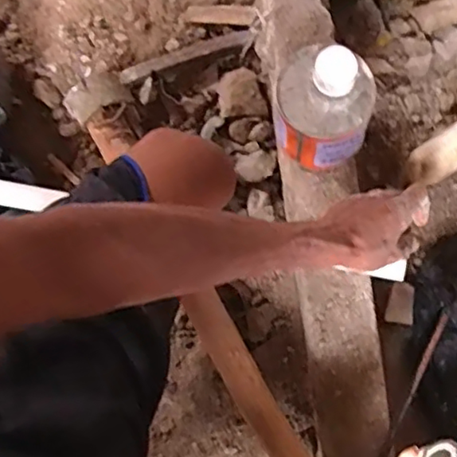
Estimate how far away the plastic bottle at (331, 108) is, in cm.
61.6
